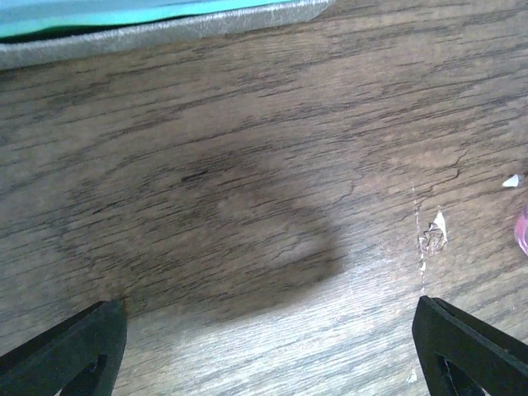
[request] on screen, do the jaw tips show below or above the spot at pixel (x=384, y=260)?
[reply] Below.
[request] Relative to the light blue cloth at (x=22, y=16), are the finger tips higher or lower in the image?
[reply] Lower.
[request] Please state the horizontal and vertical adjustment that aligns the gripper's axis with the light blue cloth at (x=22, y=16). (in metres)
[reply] 0.059 metres left / 0.079 metres up.
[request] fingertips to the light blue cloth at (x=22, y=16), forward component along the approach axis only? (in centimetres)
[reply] 1.7 centimetres.
